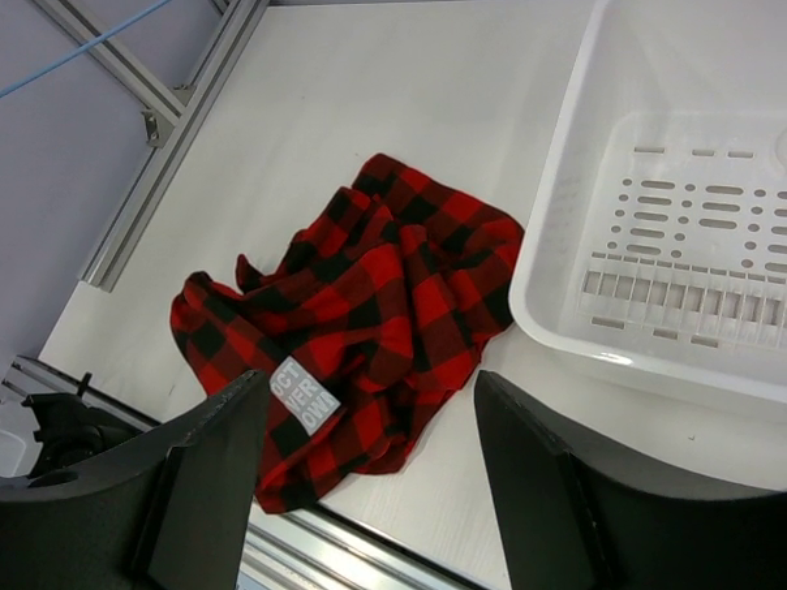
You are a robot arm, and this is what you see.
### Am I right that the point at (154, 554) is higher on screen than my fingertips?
no

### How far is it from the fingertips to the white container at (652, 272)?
roughly 17.2 inches

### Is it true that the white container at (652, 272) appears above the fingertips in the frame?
yes

